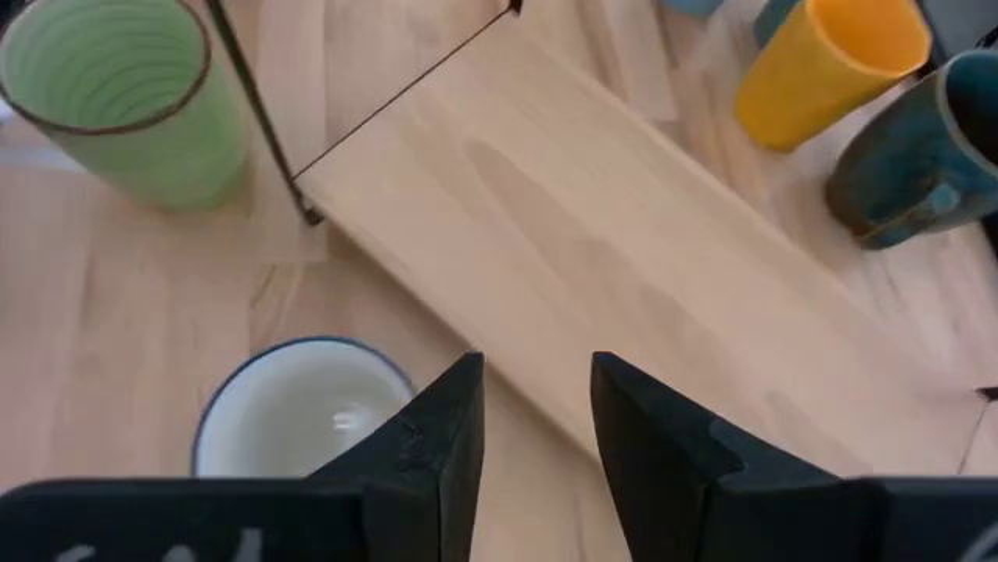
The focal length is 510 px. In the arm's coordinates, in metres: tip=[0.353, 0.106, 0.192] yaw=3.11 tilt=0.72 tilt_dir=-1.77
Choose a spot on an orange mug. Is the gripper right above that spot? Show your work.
Orange mug: pixel (799, 80)
Going straight down, the gripper lands at: (465, 431)
Gap right in the image: about 0.224 m
Gap up in the image: about 0.232 m
Image right, in the arm's axes = (cos(yaw), sin(yaw)) = (cos(3.11), sin(3.11)) = (-1.000, 0.032)
Image up, in the arm's axes = (-sin(yaw), cos(yaw)) = (-0.032, -1.000)
Move = gap right * image right + gap up * image up = 0.224 * (-1.000, 0.032) + 0.232 * (-0.032, -1.000) = (-0.231, -0.225) m
Target = tip + move = (0.353, 0.106) + (-0.231, -0.225) = (0.122, -0.119) m
Distance to move = sqrt((-0.231)^2 + (-0.225)^2) = 0.322 m
Lined up (within 0.02 m)? 0.322 >= 0.02, so no
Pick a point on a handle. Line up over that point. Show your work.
Handle: pixel (941, 202)
Going straight down, the gripper lands at: (465, 431)
Gap right in the image: about 0.268 m
Gap up in the image: about 0.124 m
Image right, in the arm's axes = (cos(yaw), sin(yaw)) = (cos(3.11), sin(3.11)) = (-1.000, 0.032)
Image up, in the arm's axes = (-sin(yaw), cos(yaw)) = (-0.032, -1.000)
Move = gap right * image right + gap up * image up = 0.268 * (-1.000, 0.032) + 0.124 * (-0.032, -1.000) = (-0.272, -0.115) m
Target = tip + move = (0.353, 0.106) + (-0.272, -0.115) = (0.081, -0.009) m
Distance to move = sqrt((-0.272)^2 + (-0.115)^2) = 0.295 m
Already lined up (within 0.02 m)? 0.295 >= 0.02, so no
